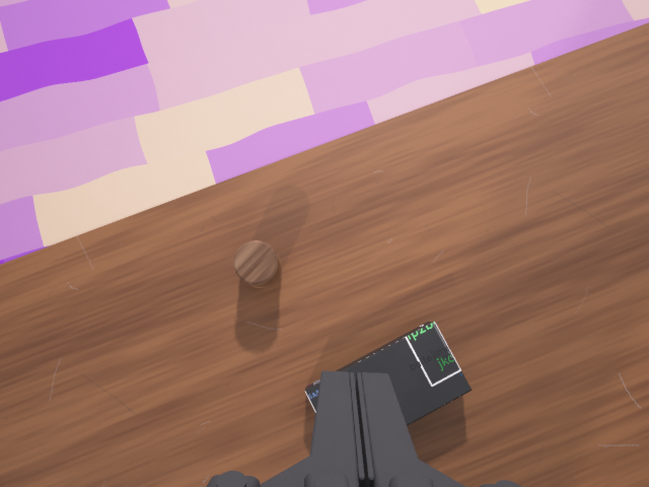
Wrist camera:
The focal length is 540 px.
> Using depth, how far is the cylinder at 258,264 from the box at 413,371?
About 0.102 meters
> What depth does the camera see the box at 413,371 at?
About 0.293 meters
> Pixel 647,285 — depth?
About 0.323 meters
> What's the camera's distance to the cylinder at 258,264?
About 0.295 meters
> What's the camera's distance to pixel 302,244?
About 0.326 meters
